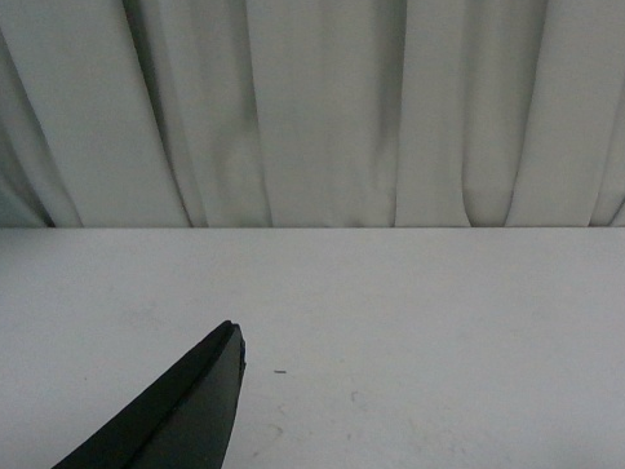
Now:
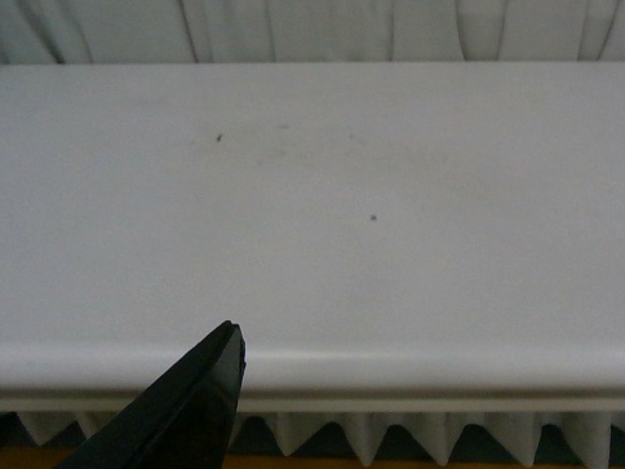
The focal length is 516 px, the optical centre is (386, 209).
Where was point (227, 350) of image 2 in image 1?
on the gripper
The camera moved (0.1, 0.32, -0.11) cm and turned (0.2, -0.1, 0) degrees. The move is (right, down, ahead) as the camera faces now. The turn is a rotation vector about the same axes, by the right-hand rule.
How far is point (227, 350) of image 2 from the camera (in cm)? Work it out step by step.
Match in image 1: it moves with the camera, so can't triangulate
Depth: about 9.2 cm
